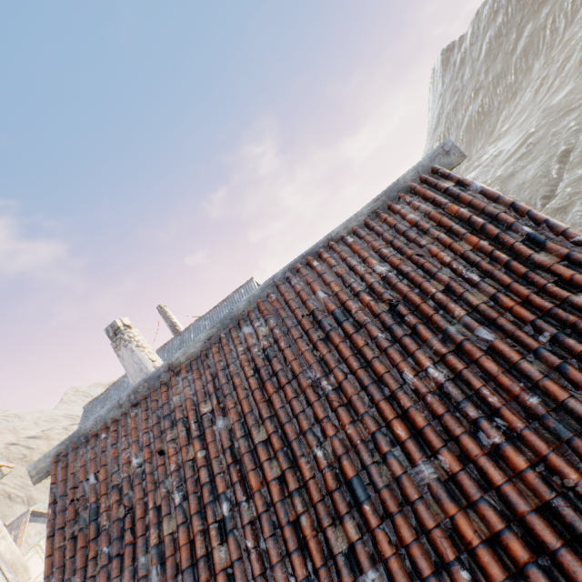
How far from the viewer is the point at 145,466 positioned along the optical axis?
3912mm

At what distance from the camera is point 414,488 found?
247cm

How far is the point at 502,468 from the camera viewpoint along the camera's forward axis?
7.52ft

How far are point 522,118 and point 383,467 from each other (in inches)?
2846

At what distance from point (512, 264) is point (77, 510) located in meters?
6.38

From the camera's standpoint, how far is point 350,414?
121 inches

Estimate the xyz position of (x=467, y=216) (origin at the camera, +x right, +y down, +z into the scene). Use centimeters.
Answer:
(217, -91, 357)

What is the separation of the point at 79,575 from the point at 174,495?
1.55 metres

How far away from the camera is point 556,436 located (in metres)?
2.23

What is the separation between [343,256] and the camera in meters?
4.16

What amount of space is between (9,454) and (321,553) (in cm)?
10350

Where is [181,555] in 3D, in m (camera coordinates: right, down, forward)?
(-1.16, 2.79, 3.08)

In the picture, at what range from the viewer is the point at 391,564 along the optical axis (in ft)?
7.45

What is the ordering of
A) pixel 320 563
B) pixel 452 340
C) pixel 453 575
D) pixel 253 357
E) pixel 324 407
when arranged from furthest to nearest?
1. pixel 253 357
2. pixel 324 407
3. pixel 452 340
4. pixel 320 563
5. pixel 453 575

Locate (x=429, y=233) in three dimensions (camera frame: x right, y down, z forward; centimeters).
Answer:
(178, -74, 374)

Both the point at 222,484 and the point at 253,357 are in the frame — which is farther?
the point at 253,357

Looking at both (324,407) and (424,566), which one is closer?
(424,566)

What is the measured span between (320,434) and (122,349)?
20.2 feet

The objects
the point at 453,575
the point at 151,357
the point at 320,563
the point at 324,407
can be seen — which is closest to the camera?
the point at 453,575

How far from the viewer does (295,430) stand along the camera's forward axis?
324cm

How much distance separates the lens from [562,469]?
82.9 inches

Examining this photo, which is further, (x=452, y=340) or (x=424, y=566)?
(x=452, y=340)

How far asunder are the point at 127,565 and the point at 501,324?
482 cm
